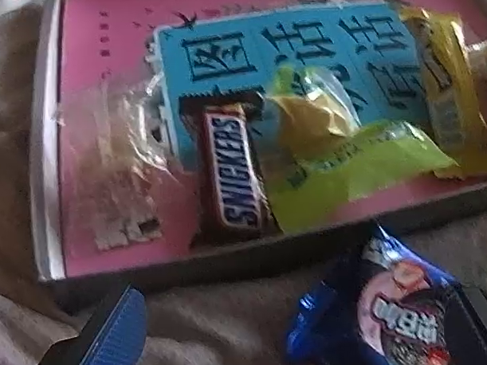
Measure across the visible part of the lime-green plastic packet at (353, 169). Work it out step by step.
Actual span ~ 7.5 cm
Opposite edges: (270, 206), (428, 137)
Span in pixels = sqrt((428 - 270)**2 + (206 - 137)**2) = 172 px
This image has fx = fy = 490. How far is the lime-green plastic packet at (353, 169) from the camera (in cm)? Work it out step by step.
Depth = focal length * actual span / span in pixels = 490 * 7.5 / 172 = 21.4 cm
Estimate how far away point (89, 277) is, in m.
0.159
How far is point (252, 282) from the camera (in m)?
0.189
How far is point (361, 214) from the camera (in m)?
0.211
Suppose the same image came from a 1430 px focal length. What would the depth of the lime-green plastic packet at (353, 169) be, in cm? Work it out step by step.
Depth = focal length * actual span / span in pixels = 1430 * 7.5 / 172 = 62.4 cm
